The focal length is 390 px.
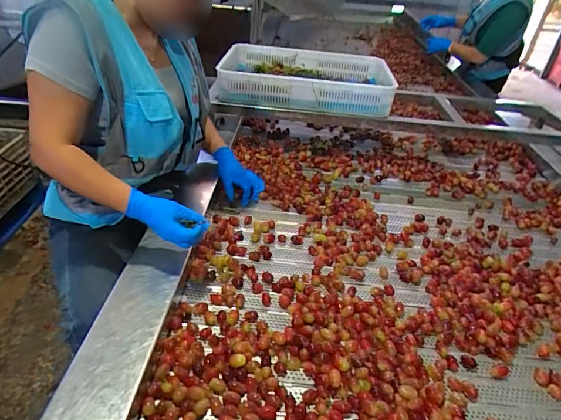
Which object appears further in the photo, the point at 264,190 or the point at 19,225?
the point at 19,225

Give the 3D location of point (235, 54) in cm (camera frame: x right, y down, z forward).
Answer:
(-18.4, -63.9, 160.1)

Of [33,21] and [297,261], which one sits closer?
[33,21]

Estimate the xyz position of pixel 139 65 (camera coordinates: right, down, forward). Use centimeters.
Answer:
(-30.9, -31.7, 85.6)

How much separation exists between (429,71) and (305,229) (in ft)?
6.202

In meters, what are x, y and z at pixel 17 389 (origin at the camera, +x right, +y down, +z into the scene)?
(-0.968, 0.661, 1.436)

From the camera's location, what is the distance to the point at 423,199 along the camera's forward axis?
121.4cm

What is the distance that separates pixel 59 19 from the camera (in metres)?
0.719

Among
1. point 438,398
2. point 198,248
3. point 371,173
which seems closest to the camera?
point 438,398

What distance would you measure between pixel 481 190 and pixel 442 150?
0.289 metres

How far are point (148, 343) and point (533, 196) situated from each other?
1.235 metres

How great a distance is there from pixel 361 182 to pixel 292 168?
0.761 ft

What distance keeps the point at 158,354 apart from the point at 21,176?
1859 millimetres

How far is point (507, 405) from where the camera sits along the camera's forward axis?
681 mm

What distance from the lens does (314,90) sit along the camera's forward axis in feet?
4.156

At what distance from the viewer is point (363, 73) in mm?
1567

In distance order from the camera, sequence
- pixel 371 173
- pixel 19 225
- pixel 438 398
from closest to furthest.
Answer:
pixel 438 398
pixel 371 173
pixel 19 225

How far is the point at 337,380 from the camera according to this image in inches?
26.57

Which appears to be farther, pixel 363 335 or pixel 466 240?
pixel 466 240

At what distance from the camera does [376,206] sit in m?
1.153

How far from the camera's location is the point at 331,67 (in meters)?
1.569

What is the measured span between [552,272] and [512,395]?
395 mm

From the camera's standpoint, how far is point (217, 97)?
1347 mm
